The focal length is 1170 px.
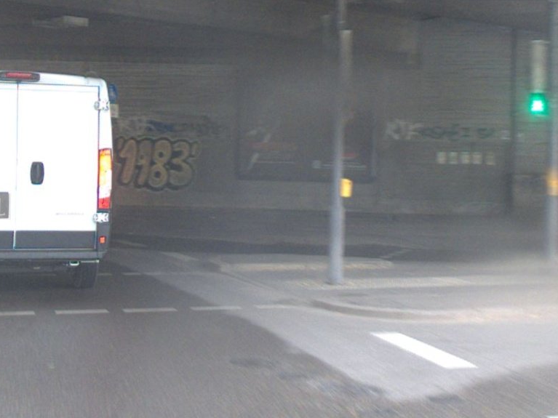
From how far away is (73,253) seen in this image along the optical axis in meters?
11.6

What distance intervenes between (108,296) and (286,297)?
5.99ft

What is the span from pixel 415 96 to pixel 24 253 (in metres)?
21.2

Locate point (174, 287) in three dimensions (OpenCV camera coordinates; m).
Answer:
(-1.16, 0.83, 12.98)

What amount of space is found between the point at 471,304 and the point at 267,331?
7.64 feet

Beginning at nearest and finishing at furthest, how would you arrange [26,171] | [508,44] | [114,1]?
[26,171] < [114,1] < [508,44]

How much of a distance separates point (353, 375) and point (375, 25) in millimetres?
23523

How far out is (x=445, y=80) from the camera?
3139 centimetres

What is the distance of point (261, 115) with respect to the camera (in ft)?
106

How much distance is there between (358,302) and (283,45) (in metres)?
20.5

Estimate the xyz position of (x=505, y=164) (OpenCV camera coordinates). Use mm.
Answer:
(5946, -1116, 31183)

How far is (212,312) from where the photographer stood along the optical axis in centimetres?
1073

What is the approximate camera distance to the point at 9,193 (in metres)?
11.5

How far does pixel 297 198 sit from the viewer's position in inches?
1268

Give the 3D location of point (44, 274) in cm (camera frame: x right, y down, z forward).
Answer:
(-245, 65, 1221)

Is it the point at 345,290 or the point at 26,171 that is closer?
the point at 26,171

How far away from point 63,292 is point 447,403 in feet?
20.7

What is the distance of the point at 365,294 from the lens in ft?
38.7

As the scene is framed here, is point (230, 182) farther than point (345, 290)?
Yes

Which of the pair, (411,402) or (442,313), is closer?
(411,402)

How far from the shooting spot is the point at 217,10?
26.8 meters

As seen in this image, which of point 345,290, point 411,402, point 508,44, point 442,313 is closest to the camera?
point 411,402

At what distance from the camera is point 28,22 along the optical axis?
88.7 ft
